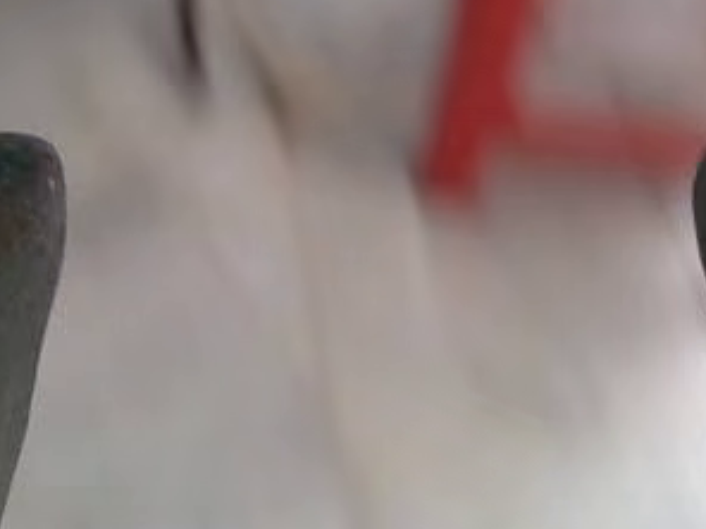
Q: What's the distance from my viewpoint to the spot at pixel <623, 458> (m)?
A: 0.827
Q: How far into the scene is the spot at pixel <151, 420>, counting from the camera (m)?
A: 0.839
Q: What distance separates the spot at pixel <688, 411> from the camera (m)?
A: 0.843
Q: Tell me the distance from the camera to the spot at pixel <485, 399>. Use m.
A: 0.846
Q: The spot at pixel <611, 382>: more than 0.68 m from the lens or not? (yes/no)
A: Yes
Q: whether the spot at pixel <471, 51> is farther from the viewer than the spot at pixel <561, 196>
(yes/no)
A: No
